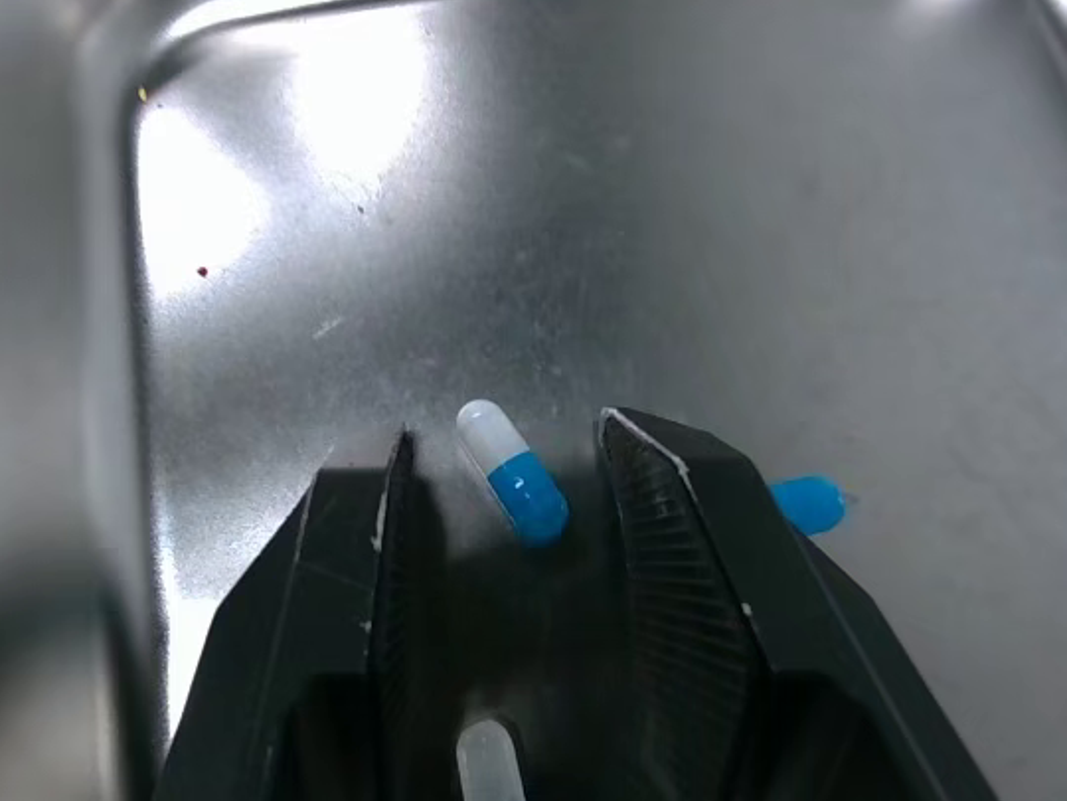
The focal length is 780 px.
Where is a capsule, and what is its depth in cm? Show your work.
Location: (524, 489)
Edge pixels: (470, 401), (555, 539)
Span in pixels = sqrt((555 - 470)^2 + (539 - 401)^2) = 162 px
Actual span ≈ 2.2 cm
Depth = focal length * actual span / span in pixels = 780 * 2.2 / 162 = 10.6 cm
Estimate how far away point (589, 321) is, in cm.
11.2
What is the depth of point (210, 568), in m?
0.100
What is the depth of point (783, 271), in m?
0.114
